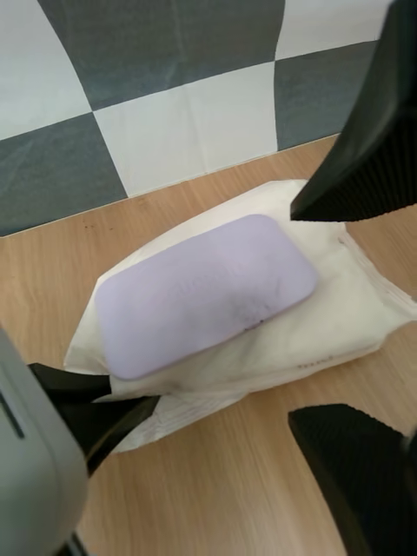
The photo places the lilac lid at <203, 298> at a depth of 18cm.
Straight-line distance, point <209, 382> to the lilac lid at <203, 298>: 4cm.
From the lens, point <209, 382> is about 18cm away.
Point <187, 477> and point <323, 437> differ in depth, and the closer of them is point <323, 437>.
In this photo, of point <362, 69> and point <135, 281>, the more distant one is point <362, 69>.
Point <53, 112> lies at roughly 26cm from the camera.
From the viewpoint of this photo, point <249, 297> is 18cm away.
